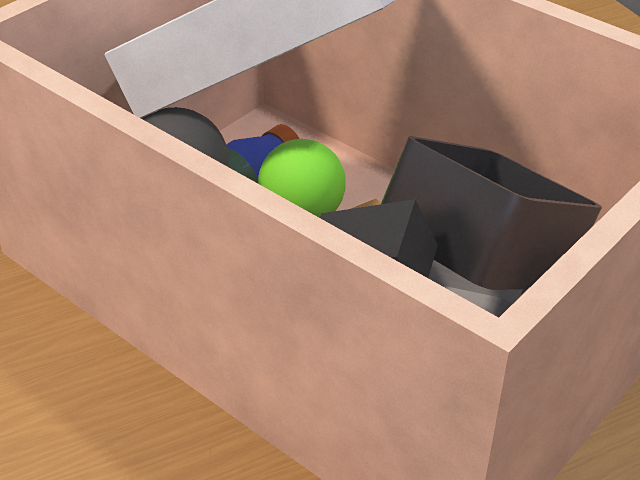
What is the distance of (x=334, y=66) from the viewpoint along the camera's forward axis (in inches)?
30.86

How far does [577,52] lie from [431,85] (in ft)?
0.395

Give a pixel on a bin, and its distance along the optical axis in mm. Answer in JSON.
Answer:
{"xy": [488, 213], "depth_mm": 551}

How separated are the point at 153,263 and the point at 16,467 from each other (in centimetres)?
13.6

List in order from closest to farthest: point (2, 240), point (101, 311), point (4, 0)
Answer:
point (101, 311)
point (2, 240)
point (4, 0)

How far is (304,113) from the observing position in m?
0.834

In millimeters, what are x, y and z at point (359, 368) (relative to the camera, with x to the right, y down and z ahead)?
(19, 61, 509)

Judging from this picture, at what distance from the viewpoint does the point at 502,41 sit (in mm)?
670

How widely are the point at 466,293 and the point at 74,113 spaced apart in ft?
0.907

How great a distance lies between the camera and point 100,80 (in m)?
0.707

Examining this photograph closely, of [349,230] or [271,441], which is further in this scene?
[271,441]

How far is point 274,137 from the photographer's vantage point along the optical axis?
2.507ft

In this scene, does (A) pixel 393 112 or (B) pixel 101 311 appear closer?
(B) pixel 101 311

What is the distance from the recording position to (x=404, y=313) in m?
0.464

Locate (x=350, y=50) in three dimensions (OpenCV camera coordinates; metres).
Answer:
(0.022, -0.135, 0.764)

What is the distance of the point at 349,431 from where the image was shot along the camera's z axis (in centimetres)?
54.4

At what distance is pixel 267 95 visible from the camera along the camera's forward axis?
0.853 m

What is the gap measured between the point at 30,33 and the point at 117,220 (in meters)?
0.138
